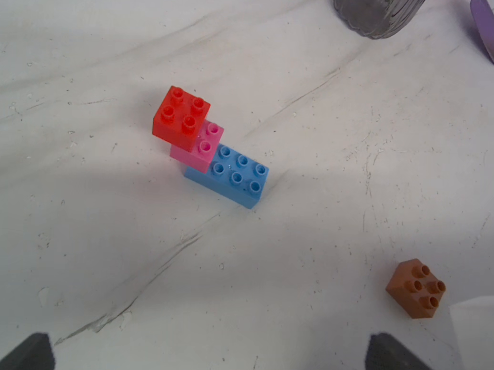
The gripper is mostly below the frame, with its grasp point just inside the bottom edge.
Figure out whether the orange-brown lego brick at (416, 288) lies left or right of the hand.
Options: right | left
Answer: right
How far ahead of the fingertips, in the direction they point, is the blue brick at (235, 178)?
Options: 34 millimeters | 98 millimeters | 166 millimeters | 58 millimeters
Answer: 166 millimeters
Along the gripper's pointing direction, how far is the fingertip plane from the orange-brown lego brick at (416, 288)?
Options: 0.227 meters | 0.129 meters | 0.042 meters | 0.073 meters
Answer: 0.129 meters
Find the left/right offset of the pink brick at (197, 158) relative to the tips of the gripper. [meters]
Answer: 0.012 meters to the left.
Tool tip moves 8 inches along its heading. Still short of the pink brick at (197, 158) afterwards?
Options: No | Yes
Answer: No
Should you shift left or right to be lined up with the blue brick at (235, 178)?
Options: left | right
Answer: right
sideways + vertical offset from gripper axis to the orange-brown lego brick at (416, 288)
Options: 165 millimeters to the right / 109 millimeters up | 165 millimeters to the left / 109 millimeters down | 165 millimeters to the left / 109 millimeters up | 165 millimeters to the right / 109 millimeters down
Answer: 165 millimeters to the right / 109 millimeters down
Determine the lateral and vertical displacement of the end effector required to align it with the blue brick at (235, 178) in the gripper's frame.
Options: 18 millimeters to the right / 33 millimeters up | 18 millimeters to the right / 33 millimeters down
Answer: 18 millimeters to the right / 33 millimeters down
